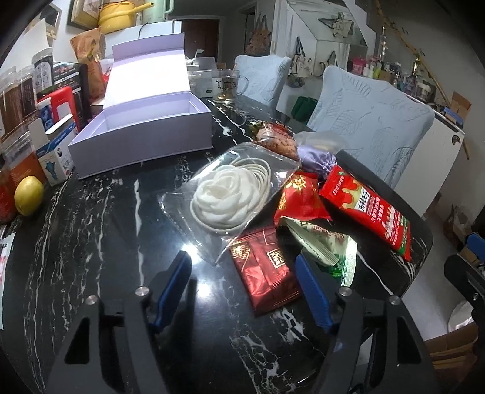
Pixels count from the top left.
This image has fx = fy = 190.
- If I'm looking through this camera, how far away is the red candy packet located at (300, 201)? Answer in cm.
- 15.8 centimeters.
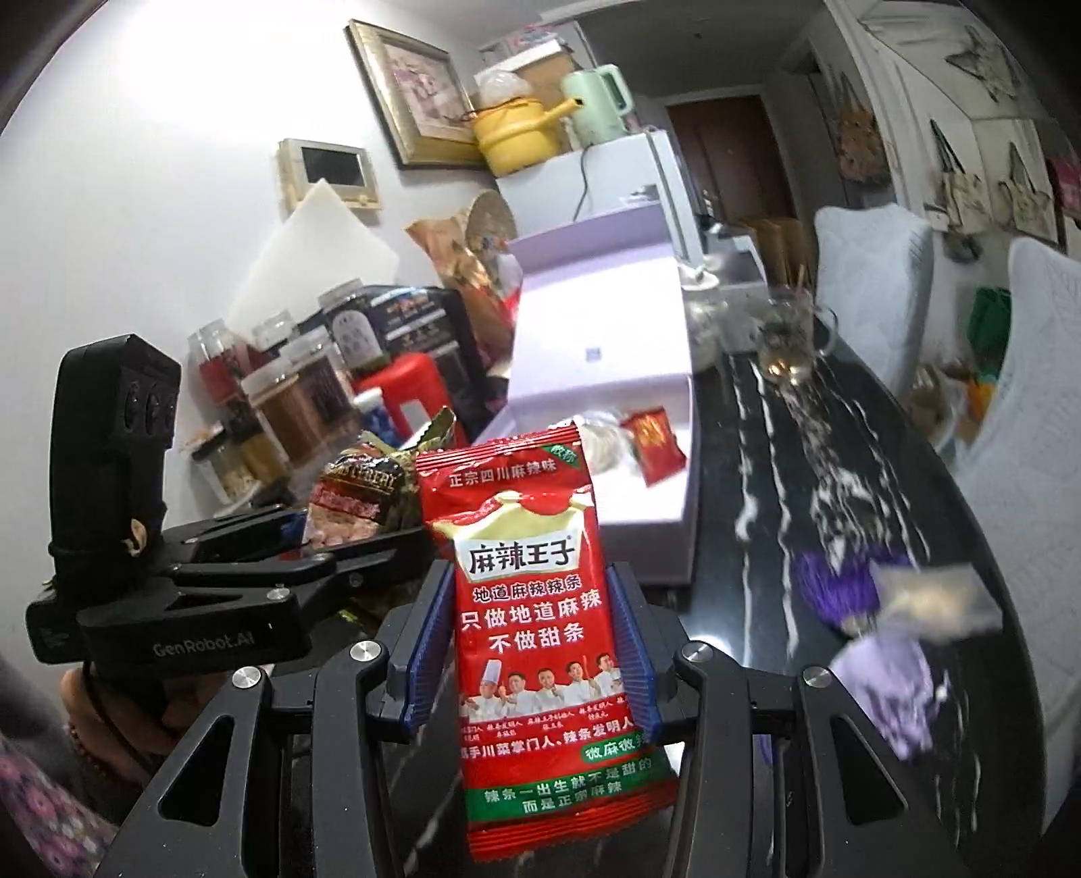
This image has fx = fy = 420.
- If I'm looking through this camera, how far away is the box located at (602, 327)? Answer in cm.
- 47.2 centimeters.
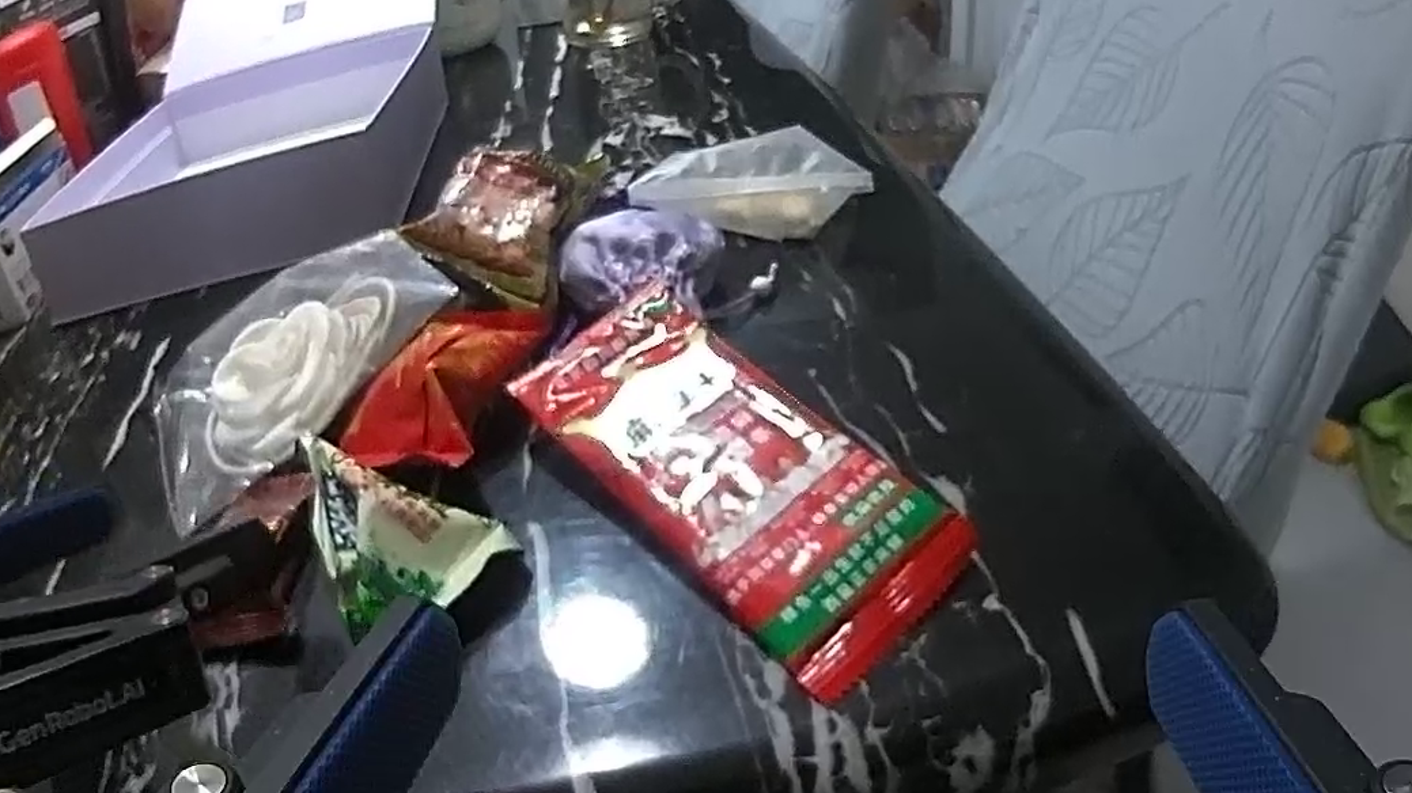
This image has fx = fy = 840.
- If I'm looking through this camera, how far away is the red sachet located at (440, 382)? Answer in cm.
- 22.6 centimeters.
